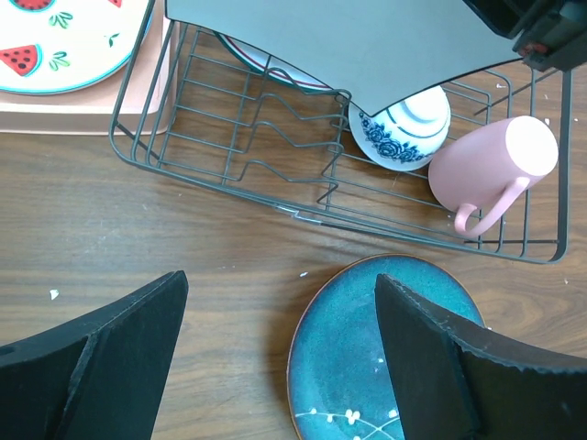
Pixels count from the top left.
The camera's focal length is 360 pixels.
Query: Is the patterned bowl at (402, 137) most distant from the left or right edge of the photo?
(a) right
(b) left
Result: (b)
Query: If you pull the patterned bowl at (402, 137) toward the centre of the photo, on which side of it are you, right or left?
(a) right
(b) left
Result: (b)
